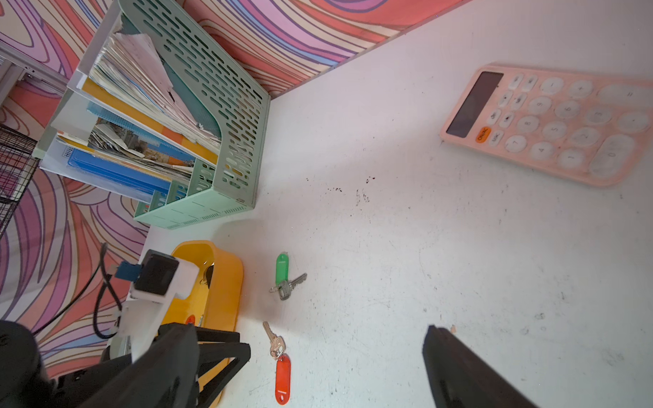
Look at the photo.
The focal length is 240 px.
Prompt: What distance is the point at 333,18 from the camera at?
Response: ~407 millimetres

Prompt: What distance is the point at 197,176 from the camera at?
Response: ~447 millimetres

Prompt: What distance is the point at 521,70 from the camera at?
Response: ~254 millimetres

Prompt: What distance is the point at 249,23 from the camera at?
Response: ~431 millimetres

